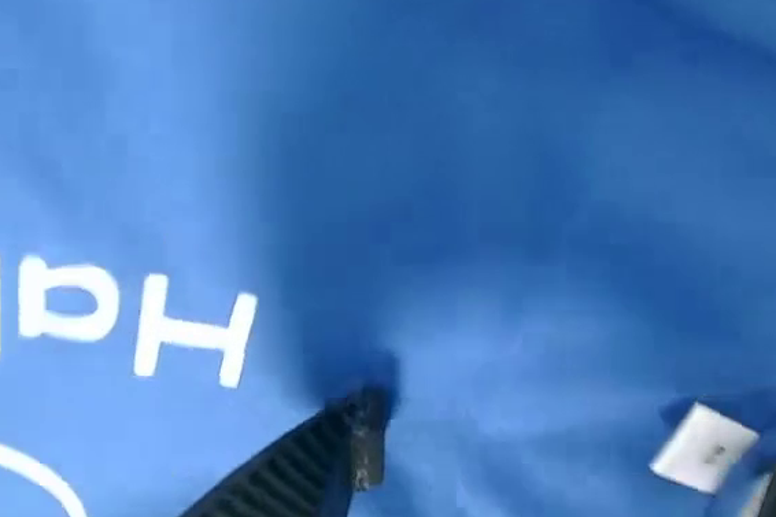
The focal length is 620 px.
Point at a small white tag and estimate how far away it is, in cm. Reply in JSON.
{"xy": [705, 449], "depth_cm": 13.9}
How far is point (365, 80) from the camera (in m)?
0.107
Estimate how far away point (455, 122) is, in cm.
11.0
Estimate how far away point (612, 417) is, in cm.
13.7
